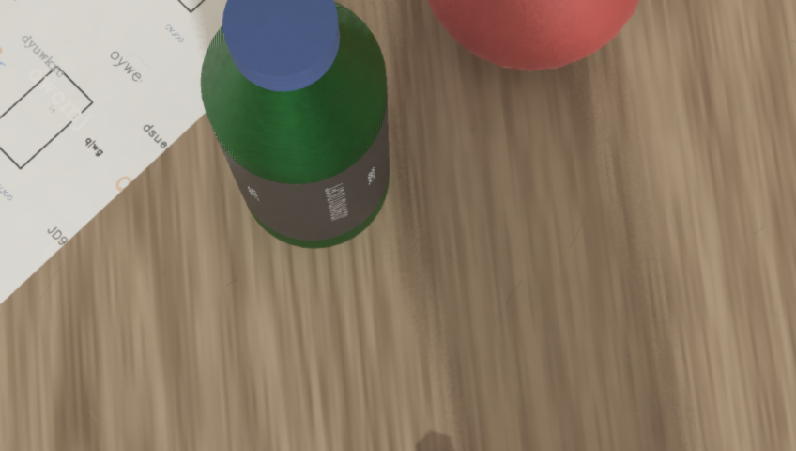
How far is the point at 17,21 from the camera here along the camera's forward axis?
1.825 feet

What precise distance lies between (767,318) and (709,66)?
0.316 ft

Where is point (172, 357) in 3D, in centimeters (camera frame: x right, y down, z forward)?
(-8.1, 4.7, 52.9)

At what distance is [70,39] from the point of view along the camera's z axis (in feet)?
1.820

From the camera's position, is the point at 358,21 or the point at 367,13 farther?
the point at 367,13

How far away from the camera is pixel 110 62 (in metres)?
0.553

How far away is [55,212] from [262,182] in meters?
0.124

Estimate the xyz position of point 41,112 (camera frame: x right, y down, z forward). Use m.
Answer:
(-0.132, -0.042, 0.549)

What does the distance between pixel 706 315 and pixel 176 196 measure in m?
0.197

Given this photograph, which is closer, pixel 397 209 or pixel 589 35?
pixel 589 35

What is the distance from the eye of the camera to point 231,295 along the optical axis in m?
0.534

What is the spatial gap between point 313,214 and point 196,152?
0.081m

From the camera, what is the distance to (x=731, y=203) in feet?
1.775

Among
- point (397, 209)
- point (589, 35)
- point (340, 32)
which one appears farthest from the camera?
point (397, 209)

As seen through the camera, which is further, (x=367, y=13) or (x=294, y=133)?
(x=367, y=13)

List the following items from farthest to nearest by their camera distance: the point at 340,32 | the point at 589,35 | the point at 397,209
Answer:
the point at 397,209, the point at 589,35, the point at 340,32

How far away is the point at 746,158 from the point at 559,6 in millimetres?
105

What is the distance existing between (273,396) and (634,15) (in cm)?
19.6

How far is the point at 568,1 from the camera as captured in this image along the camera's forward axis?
0.489 metres

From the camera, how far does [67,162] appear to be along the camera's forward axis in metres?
0.545

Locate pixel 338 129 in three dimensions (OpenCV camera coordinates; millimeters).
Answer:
(-17, -27, 419)

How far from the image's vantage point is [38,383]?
1.730 ft

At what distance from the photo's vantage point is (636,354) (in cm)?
52.9
